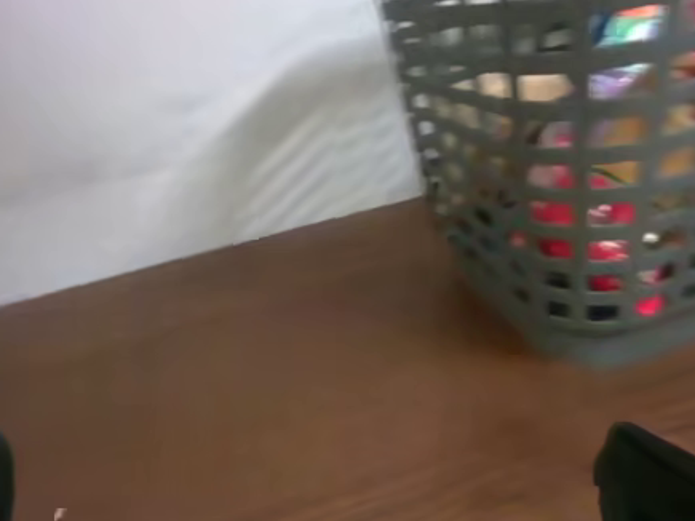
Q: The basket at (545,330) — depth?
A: about 349mm
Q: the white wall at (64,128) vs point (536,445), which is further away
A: the white wall at (64,128)
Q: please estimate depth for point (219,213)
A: about 611mm
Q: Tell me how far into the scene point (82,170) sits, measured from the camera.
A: about 559mm
